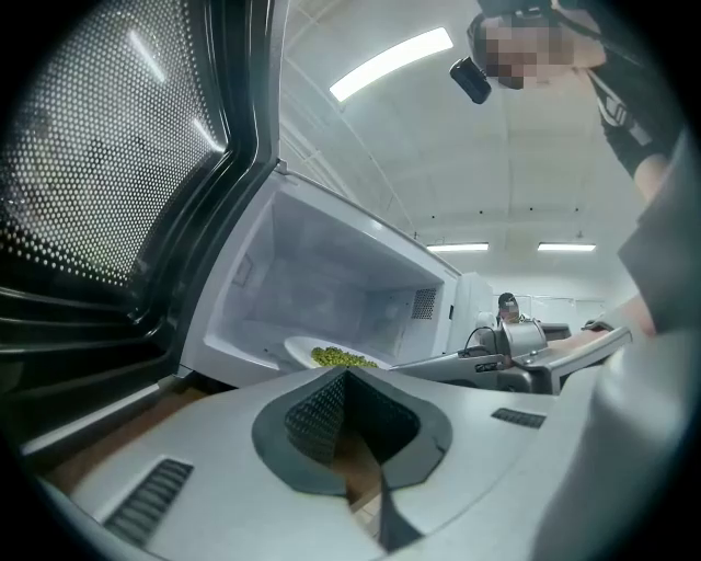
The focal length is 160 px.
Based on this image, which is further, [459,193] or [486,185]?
[459,193]

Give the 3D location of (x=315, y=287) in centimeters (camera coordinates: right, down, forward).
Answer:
(-9.2, 1.8, 42.9)

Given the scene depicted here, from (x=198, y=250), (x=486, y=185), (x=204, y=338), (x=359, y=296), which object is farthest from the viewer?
(x=486, y=185)

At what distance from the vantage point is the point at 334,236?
8.88 inches

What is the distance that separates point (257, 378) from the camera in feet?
0.44

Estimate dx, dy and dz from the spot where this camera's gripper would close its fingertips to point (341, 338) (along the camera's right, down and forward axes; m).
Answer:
(-0.035, 0.105, 0.332)

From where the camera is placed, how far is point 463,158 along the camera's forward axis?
6.735 ft

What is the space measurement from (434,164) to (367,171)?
1.21 metres

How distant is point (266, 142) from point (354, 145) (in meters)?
2.94

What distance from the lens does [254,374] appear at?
13.4cm

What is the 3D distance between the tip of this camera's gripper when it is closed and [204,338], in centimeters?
14.5

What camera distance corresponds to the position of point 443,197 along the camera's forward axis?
9.590 feet

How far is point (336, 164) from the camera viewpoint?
8.197ft

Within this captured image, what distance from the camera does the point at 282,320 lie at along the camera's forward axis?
38.7 centimetres

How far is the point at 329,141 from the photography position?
219.9cm

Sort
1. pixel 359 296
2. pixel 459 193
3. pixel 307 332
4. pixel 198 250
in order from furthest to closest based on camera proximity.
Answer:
pixel 459 193 > pixel 359 296 > pixel 307 332 > pixel 198 250

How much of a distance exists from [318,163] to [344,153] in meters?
0.68

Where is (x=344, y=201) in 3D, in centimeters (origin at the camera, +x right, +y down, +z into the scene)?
(-0.8, -10.0, 19.5)

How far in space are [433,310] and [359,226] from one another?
17.9 centimetres

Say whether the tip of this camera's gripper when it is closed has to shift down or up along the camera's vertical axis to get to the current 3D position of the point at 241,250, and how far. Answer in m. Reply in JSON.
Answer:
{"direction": "up", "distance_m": 0.084}

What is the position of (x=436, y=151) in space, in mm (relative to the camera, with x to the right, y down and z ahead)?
(1414, -2143, 2150)

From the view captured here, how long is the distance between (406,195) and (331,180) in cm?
175.3

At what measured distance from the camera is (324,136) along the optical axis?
2.12m

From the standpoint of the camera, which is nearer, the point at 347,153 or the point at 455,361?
the point at 455,361

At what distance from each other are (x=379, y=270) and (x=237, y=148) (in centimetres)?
26.7

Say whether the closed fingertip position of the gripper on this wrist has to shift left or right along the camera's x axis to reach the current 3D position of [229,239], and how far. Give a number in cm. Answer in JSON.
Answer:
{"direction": "left", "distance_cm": 12.3}
